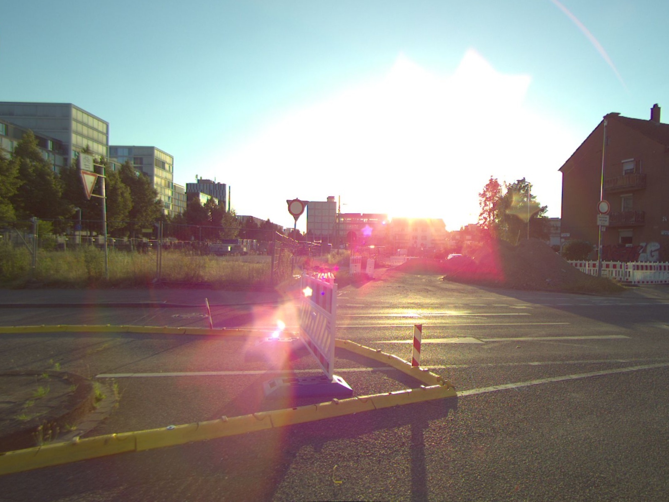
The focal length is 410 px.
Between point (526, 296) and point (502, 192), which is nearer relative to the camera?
point (526, 296)

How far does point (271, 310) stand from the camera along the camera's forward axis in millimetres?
9314

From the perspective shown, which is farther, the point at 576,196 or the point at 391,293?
the point at 576,196

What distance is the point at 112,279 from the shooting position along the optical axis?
1279 cm

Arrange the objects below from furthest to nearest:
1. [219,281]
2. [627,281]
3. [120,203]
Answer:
[120,203] → [627,281] → [219,281]

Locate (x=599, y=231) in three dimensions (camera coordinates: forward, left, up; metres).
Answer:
(35.28, -23.21, 1.67)

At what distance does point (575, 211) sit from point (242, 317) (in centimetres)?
3824

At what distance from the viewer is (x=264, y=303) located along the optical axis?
35.4 ft

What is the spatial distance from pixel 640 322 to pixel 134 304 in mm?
11545

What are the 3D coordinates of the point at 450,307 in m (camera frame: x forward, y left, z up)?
(10.50, -2.98, -1.41)

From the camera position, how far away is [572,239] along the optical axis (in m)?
32.3

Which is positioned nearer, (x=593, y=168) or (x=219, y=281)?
(x=219, y=281)

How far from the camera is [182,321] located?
25.6 ft

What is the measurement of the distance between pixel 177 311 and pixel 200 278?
435 cm

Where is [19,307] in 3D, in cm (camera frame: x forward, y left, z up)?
(911, 679, -118)

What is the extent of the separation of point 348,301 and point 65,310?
6576 millimetres

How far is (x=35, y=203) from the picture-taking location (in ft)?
147

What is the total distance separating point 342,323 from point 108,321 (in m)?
4.24

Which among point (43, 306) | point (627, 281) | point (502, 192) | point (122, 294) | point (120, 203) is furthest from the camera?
point (502, 192)

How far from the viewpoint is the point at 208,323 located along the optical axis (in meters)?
7.01

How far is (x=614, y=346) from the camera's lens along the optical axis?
648cm

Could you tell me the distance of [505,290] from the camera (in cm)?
1596

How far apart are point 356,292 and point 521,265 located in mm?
10274
